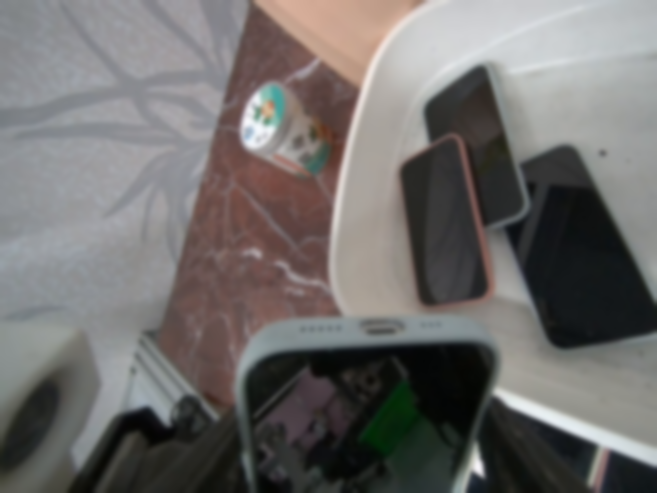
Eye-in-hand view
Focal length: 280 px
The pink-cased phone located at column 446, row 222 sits 0.261 meters from the camera.
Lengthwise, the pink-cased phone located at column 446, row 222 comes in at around 0.146 meters.
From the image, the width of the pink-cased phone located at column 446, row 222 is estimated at 0.074 meters.
